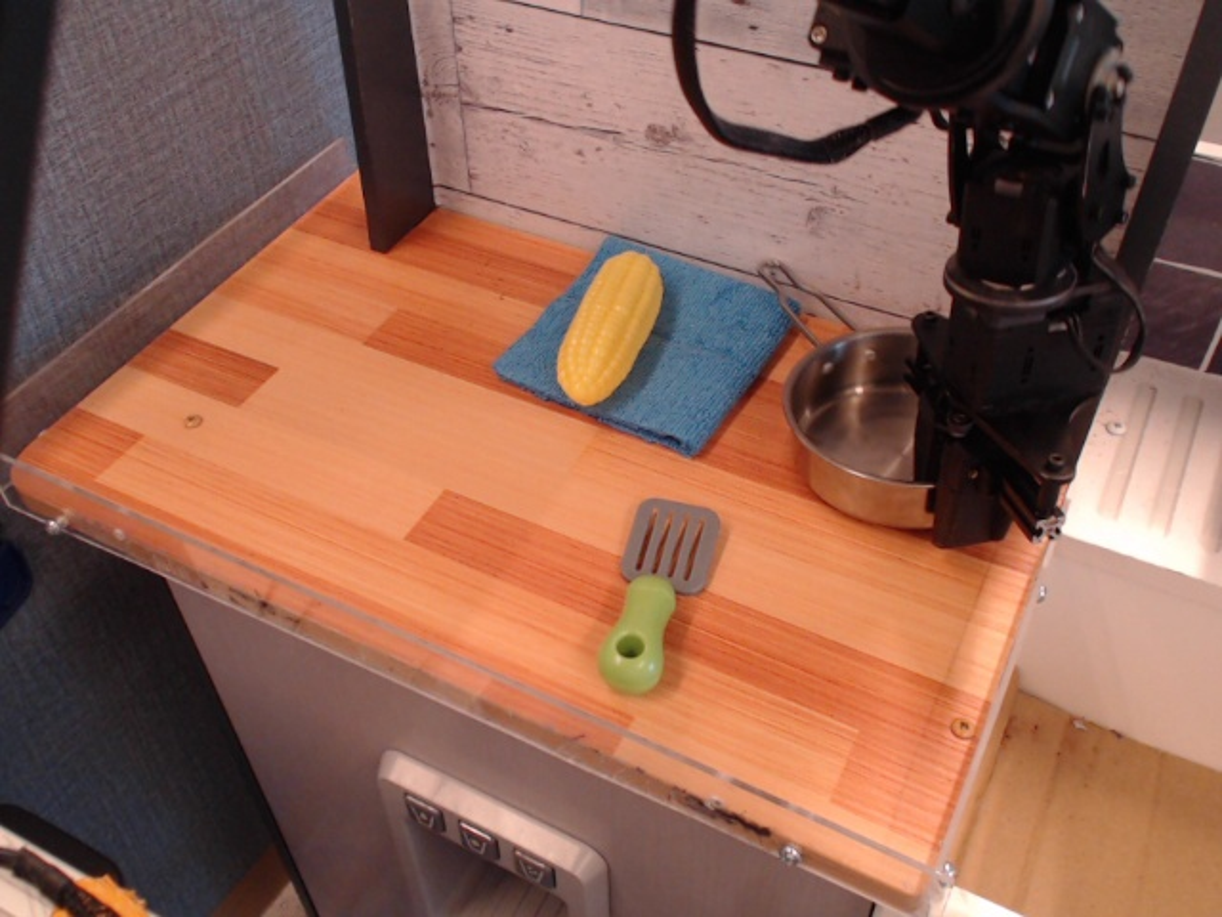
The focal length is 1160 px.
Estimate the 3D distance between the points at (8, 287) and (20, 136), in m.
0.02
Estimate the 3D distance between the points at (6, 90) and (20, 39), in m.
0.006
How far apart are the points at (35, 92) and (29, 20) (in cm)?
0.8
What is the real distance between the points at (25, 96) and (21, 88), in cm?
0.1
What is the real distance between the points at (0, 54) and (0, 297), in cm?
2.8
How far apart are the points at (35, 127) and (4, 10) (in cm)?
1.3
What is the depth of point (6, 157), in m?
0.13
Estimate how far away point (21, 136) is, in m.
0.13
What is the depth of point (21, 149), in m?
0.13
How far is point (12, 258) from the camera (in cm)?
13.6
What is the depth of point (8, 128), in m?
0.13
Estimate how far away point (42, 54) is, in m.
0.13
